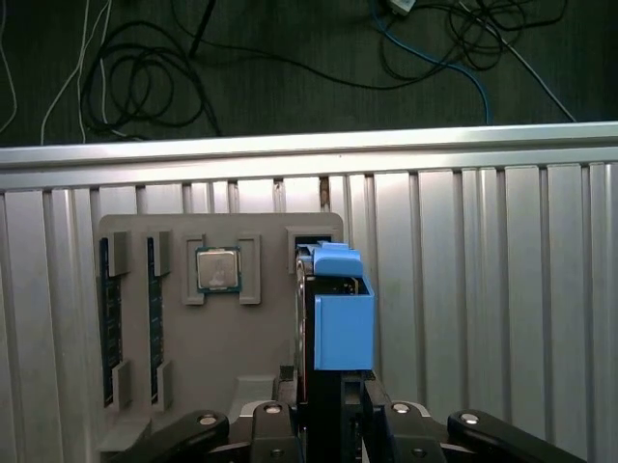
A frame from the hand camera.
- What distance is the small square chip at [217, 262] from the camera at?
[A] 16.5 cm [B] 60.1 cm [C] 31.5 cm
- C
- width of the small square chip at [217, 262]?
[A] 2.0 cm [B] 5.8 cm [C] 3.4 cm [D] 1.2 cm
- C
